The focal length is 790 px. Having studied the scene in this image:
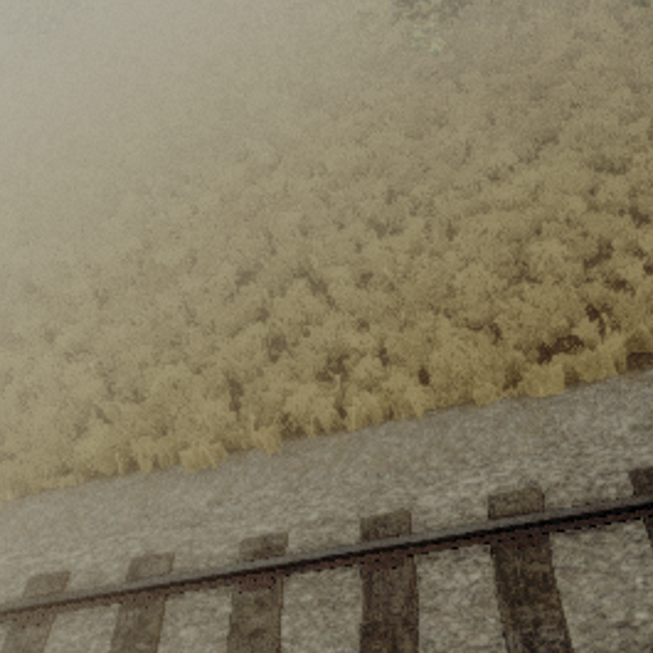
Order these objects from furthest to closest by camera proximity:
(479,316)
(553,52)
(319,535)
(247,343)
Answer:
1. (553,52)
2. (247,343)
3. (479,316)
4. (319,535)

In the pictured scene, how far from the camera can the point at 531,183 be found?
12950 millimetres

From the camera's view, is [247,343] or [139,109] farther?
[139,109]

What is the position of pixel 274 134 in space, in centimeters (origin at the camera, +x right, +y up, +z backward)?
(-111, 412, -1678)

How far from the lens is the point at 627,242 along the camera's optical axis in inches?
442

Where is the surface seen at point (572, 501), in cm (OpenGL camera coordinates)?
(244, -173, -787)

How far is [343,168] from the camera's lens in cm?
1532

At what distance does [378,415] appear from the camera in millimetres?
10141

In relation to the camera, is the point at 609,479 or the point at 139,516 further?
the point at 139,516

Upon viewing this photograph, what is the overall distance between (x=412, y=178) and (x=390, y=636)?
29.3ft

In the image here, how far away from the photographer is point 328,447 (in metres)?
9.80

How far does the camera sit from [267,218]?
15138mm

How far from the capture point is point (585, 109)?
13.9 metres

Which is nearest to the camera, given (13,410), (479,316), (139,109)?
(479,316)

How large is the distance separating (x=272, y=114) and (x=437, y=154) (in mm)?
5312

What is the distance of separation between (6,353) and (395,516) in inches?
361

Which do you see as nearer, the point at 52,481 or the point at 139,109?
the point at 52,481

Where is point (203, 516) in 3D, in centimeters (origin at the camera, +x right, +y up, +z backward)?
(-150, -229, -960)

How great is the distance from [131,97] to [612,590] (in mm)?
19764

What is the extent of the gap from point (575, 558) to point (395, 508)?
1941 mm

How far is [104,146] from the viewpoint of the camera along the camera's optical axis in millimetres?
20329

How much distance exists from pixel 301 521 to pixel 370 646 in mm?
1791

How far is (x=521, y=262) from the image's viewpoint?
39.3 feet
